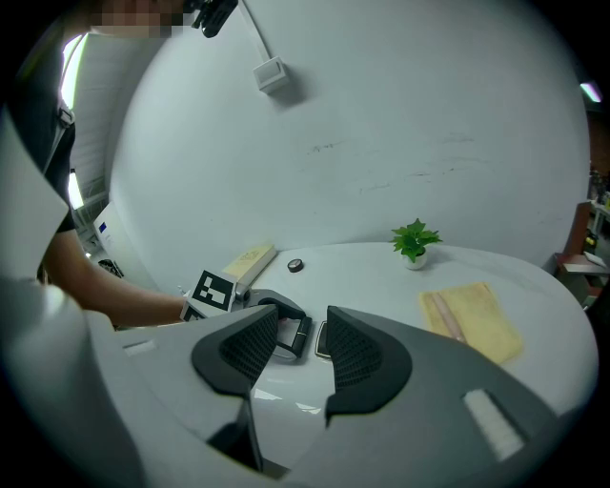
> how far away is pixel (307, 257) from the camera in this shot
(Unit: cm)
48.7
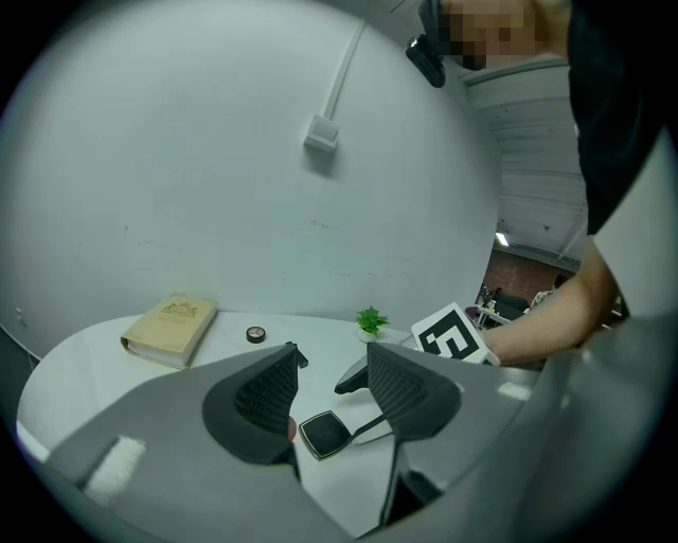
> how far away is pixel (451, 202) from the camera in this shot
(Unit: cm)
76.6
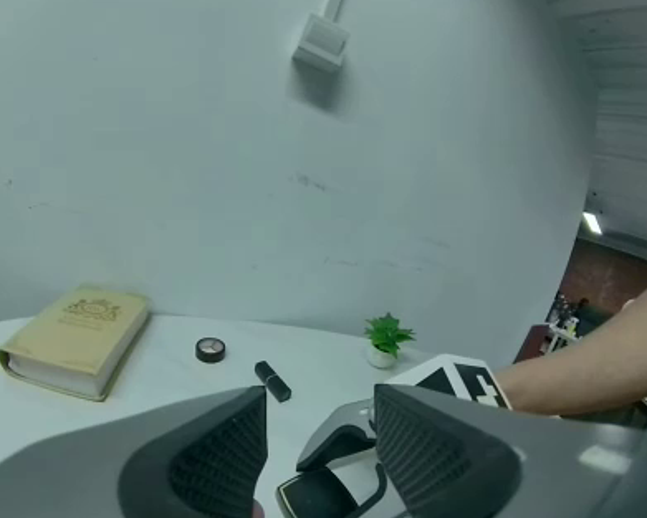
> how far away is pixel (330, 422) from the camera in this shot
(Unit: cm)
22.7
